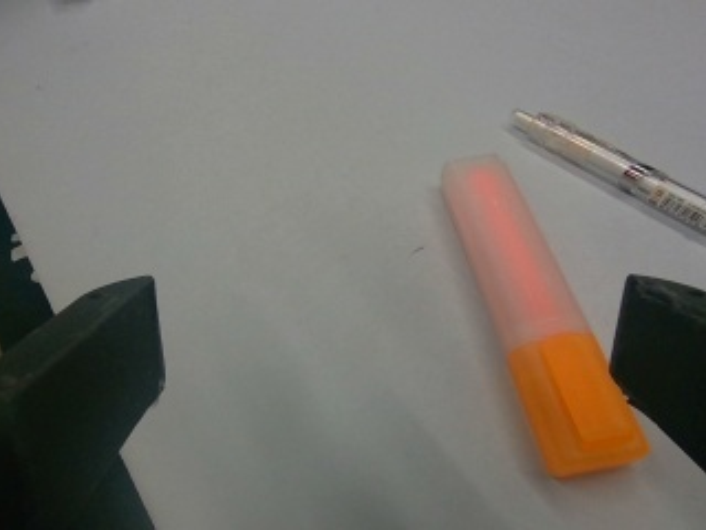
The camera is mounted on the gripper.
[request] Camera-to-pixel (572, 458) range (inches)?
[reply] 5.1 inches
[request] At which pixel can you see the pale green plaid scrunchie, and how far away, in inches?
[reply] pale green plaid scrunchie not visible
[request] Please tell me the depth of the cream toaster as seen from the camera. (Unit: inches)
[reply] can't see any cream toaster
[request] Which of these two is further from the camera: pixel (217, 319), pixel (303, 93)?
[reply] pixel (303, 93)
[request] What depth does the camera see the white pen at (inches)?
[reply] 7.2 inches
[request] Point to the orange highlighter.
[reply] (541, 310)
